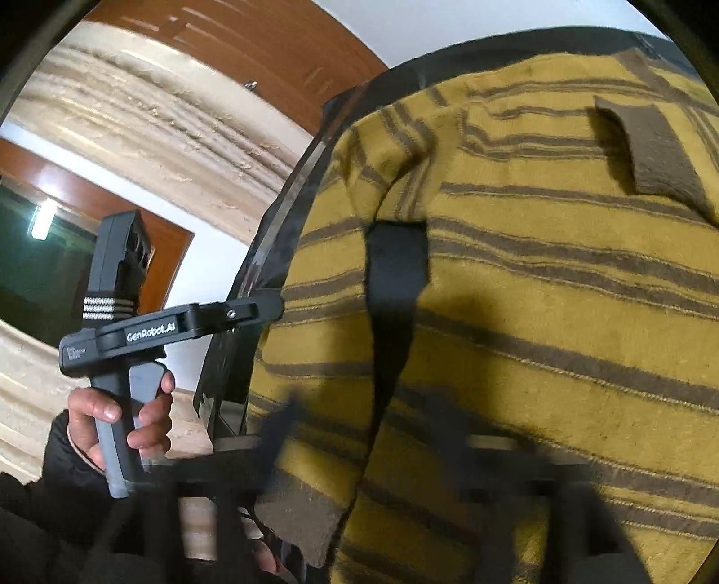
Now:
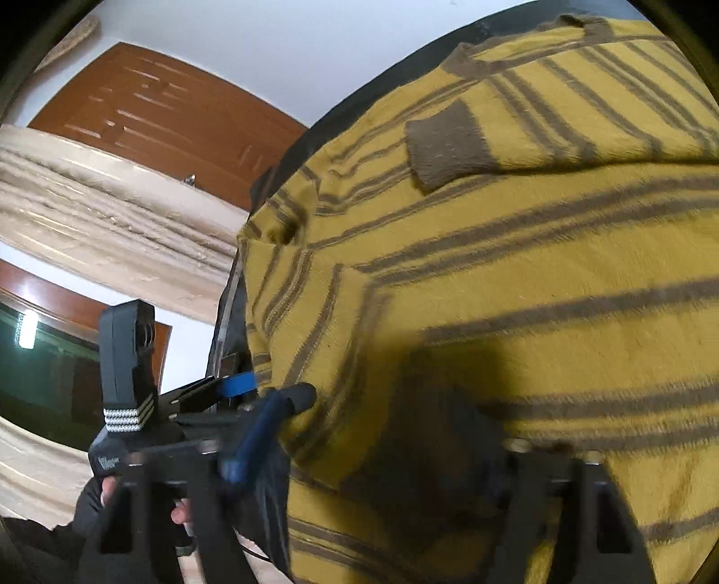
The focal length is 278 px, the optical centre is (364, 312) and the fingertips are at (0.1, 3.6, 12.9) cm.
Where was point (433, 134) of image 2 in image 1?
[637, 130]
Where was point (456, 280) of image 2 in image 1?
[670, 323]
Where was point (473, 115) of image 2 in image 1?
[677, 137]
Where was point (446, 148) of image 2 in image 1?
[655, 155]
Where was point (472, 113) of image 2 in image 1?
[674, 133]
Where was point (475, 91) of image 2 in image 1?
[672, 110]
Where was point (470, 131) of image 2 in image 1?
[677, 153]
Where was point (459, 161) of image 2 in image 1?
[674, 181]
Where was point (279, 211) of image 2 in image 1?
[397, 130]
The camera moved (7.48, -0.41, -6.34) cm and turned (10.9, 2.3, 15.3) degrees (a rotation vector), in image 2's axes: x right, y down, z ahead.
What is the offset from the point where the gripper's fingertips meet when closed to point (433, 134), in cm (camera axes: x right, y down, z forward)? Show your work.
In image 1: (637, 130)
Lens distortion: too large to triangulate
Depth ≈ 16.3 cm
Right of the camera ≈ 4.9 cm
Down from the camera ≈ -12.5 cm
Offset = (right, down, depth) - fingertips = (4.9, -12.5, 16.3) - (0.1, 3.6, 12.9) = (4.8, -16.1, 3.4) cm
Between the fingers? no
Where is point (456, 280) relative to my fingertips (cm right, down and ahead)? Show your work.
In image 1: (670, 323)
Lens distortion: too large to triangulate
Depth ≈ 14.0 cm
Right of the camera ≈ 4.8 cm
Down from the camera ≈ -1.6 cm
Offset = (right, down, depth) - fingertips = (4.8, -1.6, 14.0) - (0.1, 3.6, 12.9) = (4.7, -5.2, 1.1) cm
Between the fingers? no
